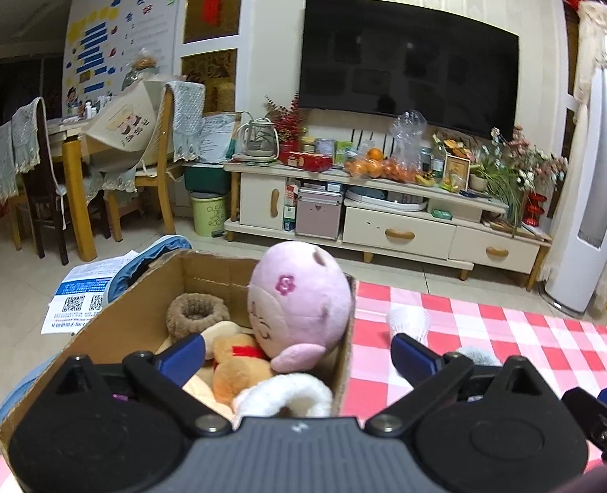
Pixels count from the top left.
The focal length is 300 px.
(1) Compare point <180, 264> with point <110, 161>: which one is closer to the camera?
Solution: Point <180, 264>
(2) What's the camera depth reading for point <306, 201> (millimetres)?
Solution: 1282 millimetres
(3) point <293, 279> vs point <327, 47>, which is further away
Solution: Point <327, 47>
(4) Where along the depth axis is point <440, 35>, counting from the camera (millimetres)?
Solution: 1047 millimetres
